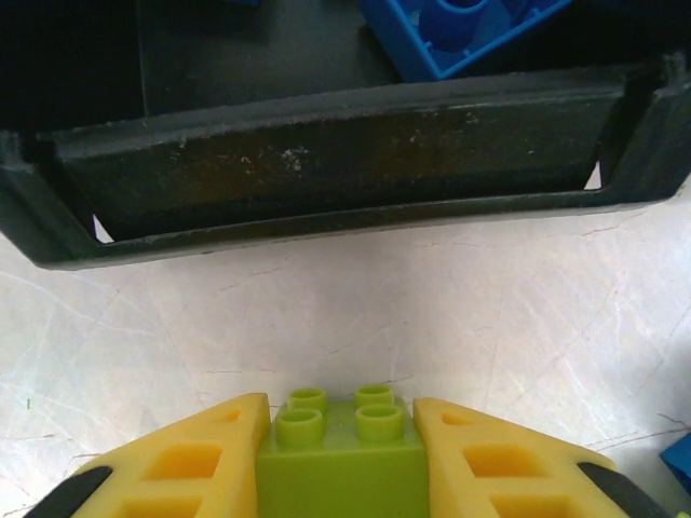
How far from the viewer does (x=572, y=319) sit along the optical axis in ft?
0.350

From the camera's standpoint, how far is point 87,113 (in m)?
0.083

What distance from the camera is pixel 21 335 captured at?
0.111 meters

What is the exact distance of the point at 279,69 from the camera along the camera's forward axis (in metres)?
0.108

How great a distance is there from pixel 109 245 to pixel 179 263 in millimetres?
32

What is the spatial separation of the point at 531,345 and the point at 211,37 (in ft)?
0.374

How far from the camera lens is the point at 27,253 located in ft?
0.252

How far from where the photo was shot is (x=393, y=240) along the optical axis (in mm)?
109

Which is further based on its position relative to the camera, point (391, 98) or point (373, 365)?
point (373, 365)

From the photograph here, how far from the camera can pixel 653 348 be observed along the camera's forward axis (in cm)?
10.6

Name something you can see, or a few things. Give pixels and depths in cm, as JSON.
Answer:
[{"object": "lime green lego", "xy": [340, 467], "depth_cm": 7.7}, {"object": "black container", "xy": [336, 162], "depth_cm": 7.0}]

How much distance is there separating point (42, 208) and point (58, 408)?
0.218 feet

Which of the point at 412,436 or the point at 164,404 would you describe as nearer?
the point at 412,436

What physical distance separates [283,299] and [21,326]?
0.070 m

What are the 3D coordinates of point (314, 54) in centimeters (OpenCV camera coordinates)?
(-0.6, -5.3, 10.8)

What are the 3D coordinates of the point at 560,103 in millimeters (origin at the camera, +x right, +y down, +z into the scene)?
(34, -24, 64)

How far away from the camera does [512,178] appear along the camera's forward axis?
0.243 ft
